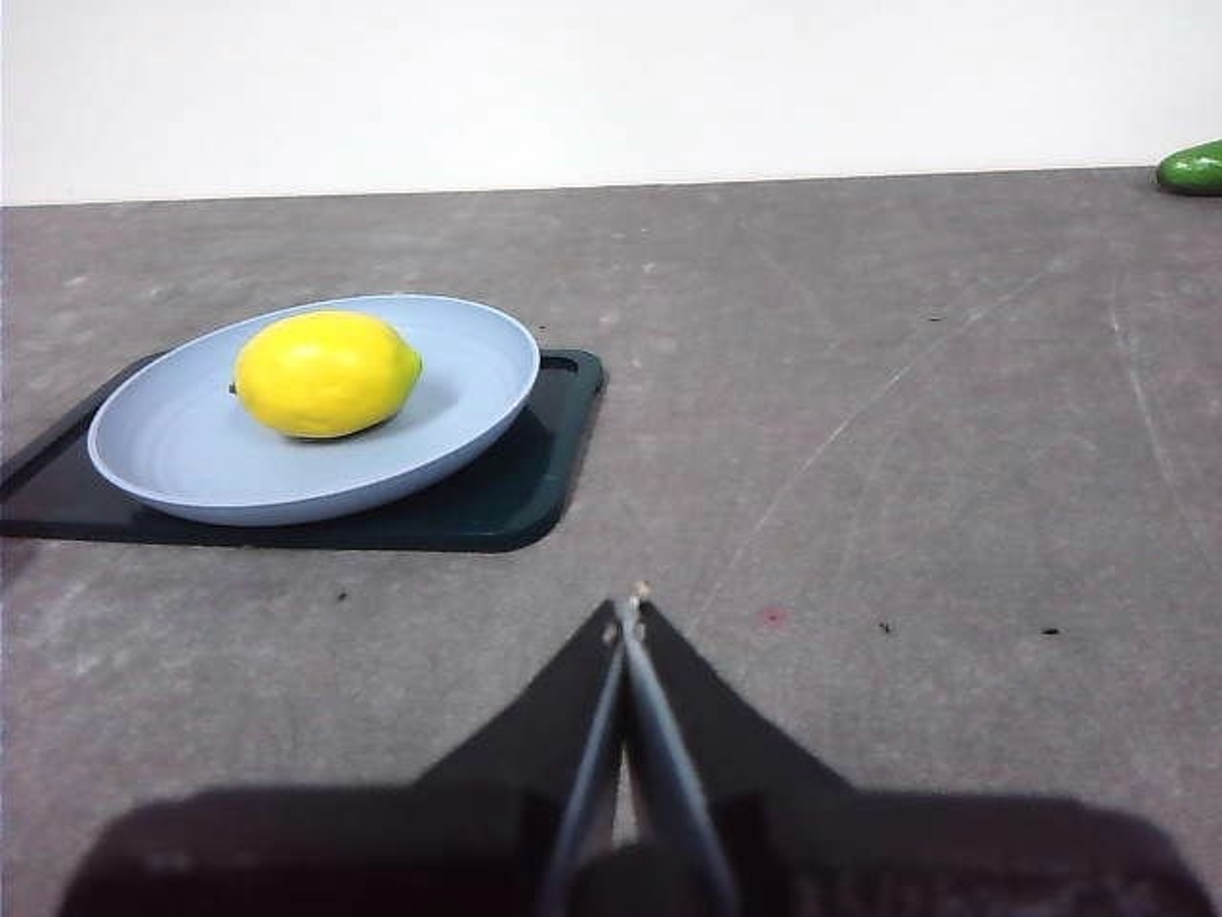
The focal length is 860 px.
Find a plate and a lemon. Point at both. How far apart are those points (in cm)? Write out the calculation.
Plate: pixel (191, 459), depth ≈ 39.6 cm
Lemon: pixel (325, 373), depth ≈ 37.1 cm
Offset in the image plane ≈ 7.8 cm
Depth offset = 39.6 - 37.1 = 2.5 cm
Straight-line distance = √(offset in the image plane² + depth offset²) = √(7.8² + 2.5²) = 8.2 cm
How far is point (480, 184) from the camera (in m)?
0.78
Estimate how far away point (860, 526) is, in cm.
34.0
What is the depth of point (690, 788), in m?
0.08
